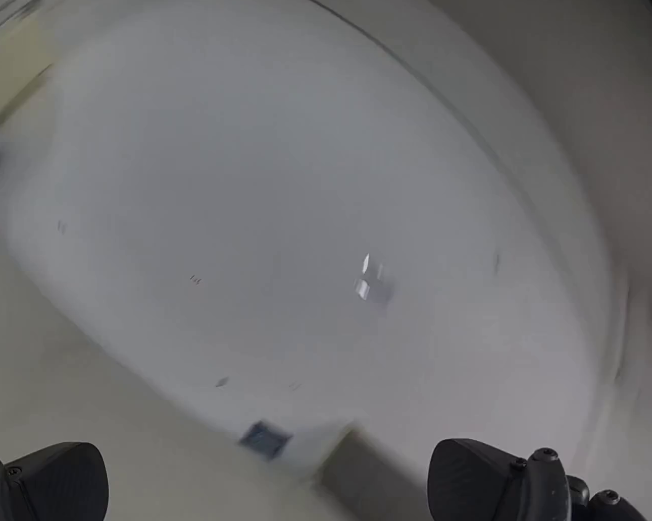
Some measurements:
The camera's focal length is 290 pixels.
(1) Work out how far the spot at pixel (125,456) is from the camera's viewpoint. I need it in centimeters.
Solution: 38.7 centimeters
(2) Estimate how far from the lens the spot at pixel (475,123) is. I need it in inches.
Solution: 76.1 inches
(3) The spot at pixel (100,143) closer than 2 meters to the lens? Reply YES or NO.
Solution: YES
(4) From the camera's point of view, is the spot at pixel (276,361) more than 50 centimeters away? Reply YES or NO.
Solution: YES
